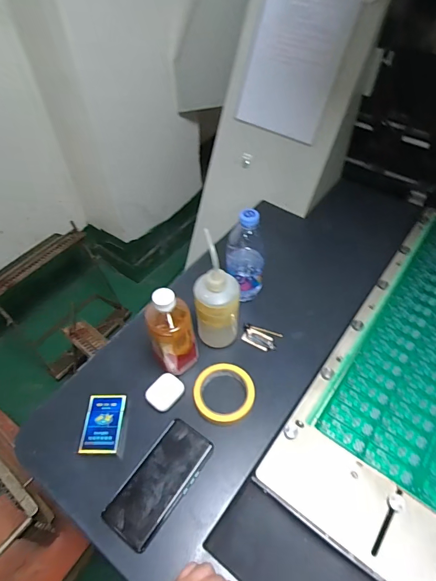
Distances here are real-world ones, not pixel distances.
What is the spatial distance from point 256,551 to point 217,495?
8.5cm

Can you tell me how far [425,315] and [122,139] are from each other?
1.23m

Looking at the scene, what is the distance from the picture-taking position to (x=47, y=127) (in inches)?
54.12

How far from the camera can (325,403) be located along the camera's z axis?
1.973ft

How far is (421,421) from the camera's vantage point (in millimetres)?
584

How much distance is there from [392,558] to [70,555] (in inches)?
25.69

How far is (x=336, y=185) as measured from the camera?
1.01m

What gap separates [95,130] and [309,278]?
0.99 meters

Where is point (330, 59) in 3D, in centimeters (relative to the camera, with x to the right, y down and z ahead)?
(23.2, -47.6, 77.0)

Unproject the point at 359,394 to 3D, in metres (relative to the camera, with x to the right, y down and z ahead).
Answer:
(0.229, 0.170, 0.609)

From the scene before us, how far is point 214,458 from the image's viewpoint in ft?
1.86

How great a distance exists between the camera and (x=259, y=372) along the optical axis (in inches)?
25.74

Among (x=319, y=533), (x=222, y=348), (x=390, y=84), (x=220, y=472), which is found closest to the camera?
(x=319, y=533)

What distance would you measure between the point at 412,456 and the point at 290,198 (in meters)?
0.60

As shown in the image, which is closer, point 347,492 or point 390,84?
point 347,492

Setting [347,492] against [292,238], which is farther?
[292,238]

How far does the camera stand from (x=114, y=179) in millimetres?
1482

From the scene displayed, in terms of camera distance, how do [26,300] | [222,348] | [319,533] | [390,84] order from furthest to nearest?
[26,300], [390,84], [222,348], [319,533]

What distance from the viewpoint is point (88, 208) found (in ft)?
5.19

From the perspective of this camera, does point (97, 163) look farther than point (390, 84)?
Yes

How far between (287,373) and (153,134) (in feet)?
4.09

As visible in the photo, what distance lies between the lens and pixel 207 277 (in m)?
0.58

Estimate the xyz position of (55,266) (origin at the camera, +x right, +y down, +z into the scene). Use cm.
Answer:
(-65.1, -9.6, 150.0)
